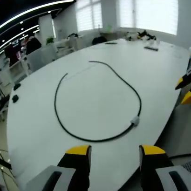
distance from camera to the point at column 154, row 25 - 59 inches
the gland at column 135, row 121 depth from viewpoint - 11 inches
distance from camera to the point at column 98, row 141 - 11 inches
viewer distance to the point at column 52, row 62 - 39 inches
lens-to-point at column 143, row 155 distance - 3 inches
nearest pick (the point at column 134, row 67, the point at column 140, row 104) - the point at column 140, row 104
